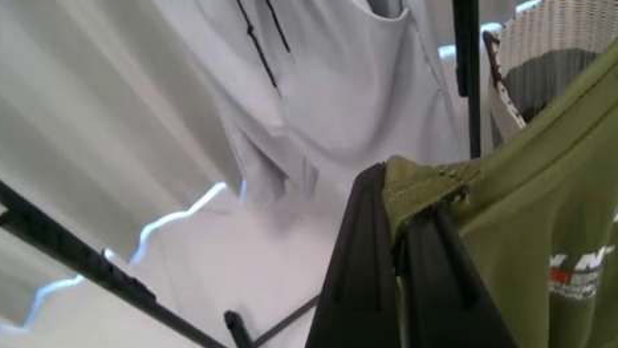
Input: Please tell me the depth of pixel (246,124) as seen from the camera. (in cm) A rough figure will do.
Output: approx. 71cm
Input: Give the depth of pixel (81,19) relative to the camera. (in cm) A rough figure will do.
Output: approx. 105cm
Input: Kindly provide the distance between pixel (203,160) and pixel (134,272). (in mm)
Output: approx. 422mm
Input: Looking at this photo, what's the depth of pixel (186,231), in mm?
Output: approx. 1466mm
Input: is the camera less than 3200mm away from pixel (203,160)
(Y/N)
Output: Y
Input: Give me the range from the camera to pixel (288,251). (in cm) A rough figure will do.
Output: approx. 128cm
